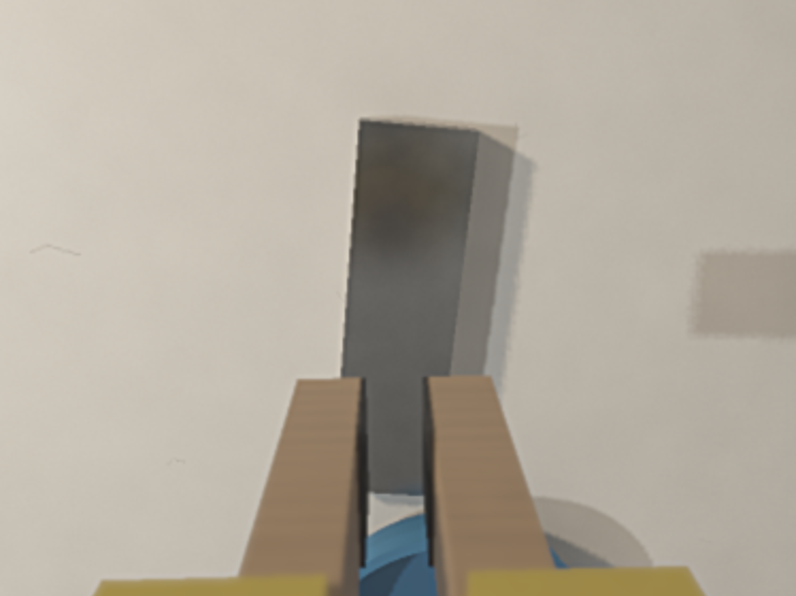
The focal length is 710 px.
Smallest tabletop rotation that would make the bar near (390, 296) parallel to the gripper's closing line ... 84°
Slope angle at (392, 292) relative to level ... 0°
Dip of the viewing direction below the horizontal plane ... 72°
